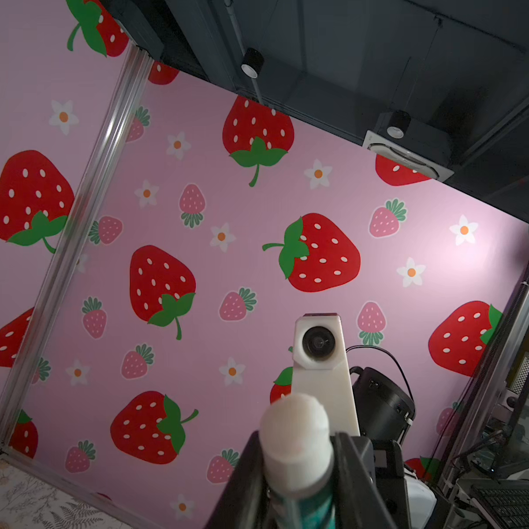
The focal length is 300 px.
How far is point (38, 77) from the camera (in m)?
0.545
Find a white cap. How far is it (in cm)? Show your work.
Pixel: (297, 447)
Opposite edges: (261, 448), (329, 438)
Apparent size = sqrt((329 - 261)**2 + (448 - 438)**2) = 69 px
Actual size ~ 1.6 cm
Depth = focal length * actual size / apparent size = 300 * 1.6 / 69 = 7.0 cm
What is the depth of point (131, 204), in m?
0.697
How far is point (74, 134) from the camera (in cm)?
63.7
